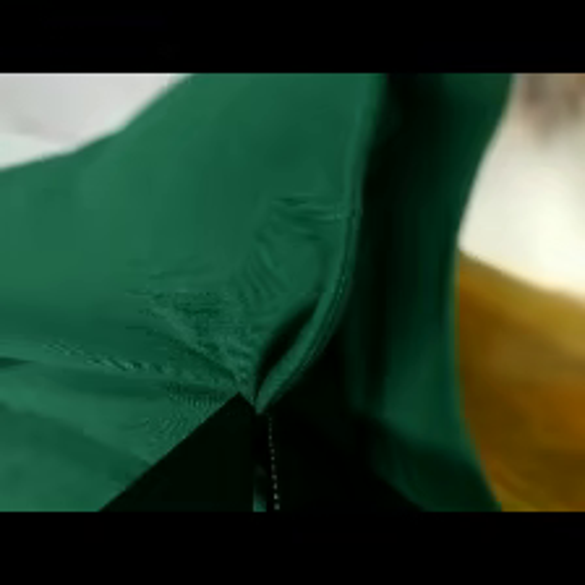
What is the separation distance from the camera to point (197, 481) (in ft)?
0.43

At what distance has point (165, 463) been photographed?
0.455ft

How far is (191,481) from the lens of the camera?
131 mm

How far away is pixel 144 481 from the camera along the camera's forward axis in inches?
5.12
